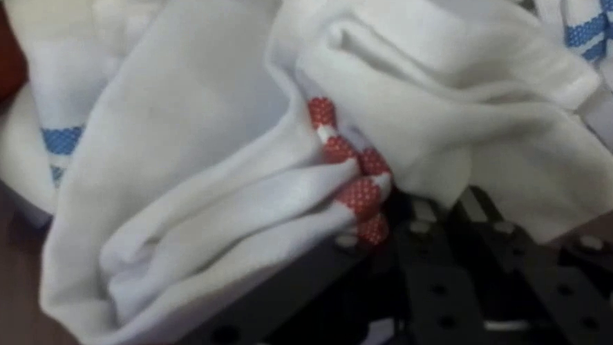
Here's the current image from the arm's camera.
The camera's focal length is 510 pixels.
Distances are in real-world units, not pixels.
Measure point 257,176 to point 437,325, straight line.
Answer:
7.2 centimeters
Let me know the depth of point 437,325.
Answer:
8.7 centimeters
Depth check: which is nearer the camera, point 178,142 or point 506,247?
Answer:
Point 506,247
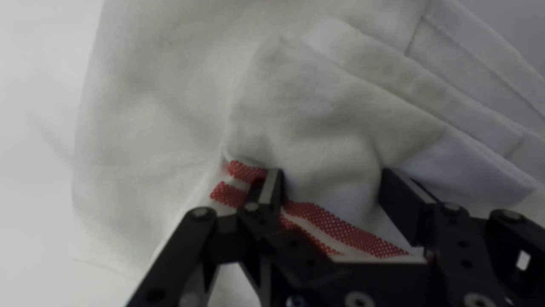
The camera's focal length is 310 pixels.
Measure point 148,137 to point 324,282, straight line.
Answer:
12.5 centimeters
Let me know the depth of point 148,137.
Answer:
16.5 centimeters
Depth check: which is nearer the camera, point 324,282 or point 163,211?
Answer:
Point 324,282
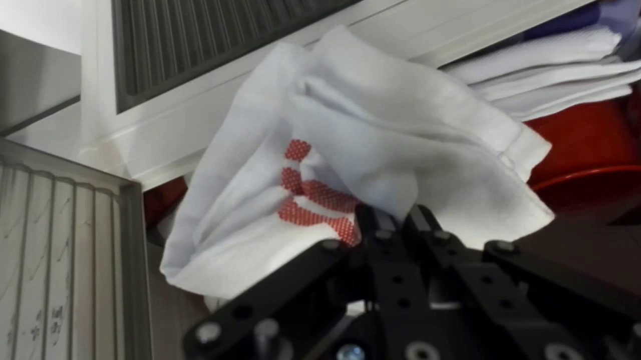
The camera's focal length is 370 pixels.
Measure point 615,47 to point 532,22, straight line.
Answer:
6.6 centimeters
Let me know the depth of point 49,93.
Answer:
92.7 centimeters
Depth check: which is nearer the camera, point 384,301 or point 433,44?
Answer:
Point 384,301
